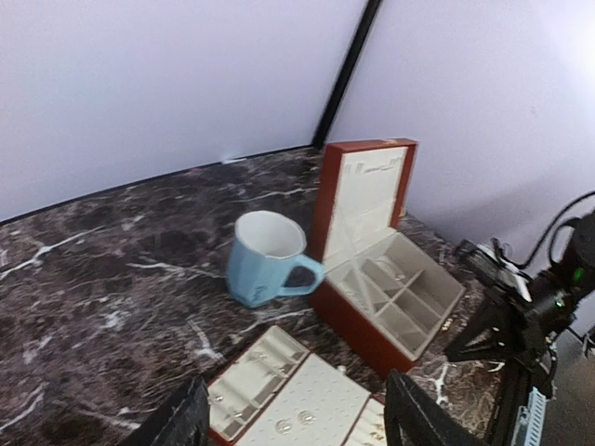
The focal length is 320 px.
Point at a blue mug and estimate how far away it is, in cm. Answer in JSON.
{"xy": [270, 241], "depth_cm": 38.9}
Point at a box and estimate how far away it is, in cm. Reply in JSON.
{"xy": [385, 296], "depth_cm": 45.6}
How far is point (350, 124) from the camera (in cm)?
91.3
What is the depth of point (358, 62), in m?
0.830
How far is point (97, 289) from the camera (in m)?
0.351
